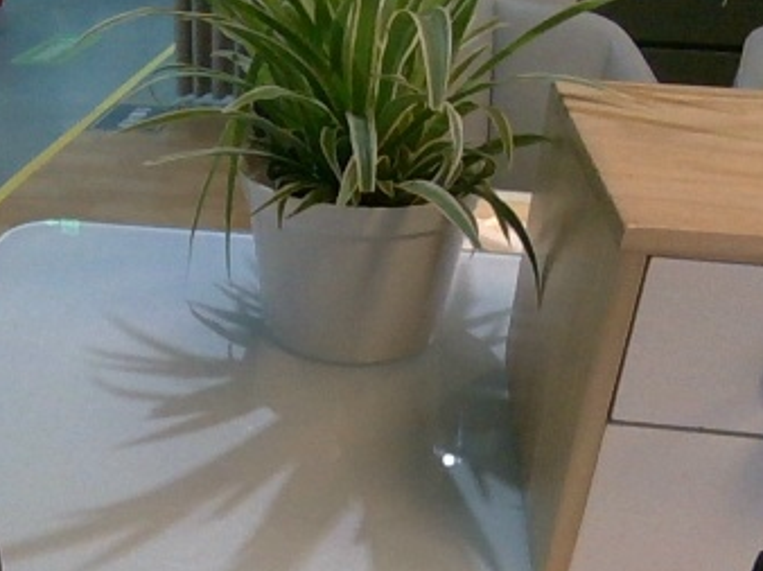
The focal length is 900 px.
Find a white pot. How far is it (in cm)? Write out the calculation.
Pixel: (355, 276)
Edges: (257, 266), (445, 293)
Size in the image = sqrt((445 - 257)^2 + (293 - 266)^2) = 190 px
Actual size: about 13.9 cm
Distance from the camera = focal length * actual size / size in the image = 900 * 13.9 / 190 = 65.8 cm
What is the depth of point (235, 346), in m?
0.700
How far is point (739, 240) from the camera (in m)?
0.351
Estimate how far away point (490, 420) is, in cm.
62.2
